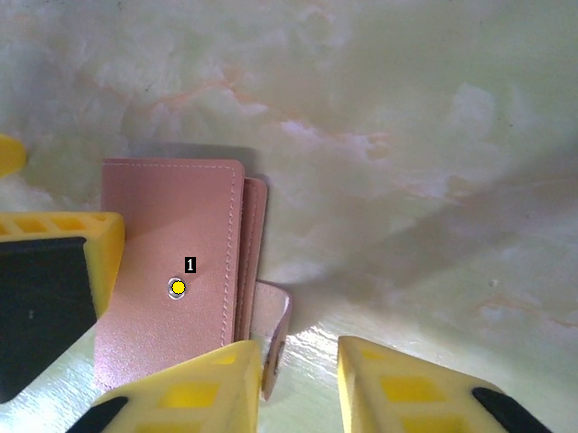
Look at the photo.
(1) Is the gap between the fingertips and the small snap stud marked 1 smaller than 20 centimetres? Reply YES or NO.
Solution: YES.
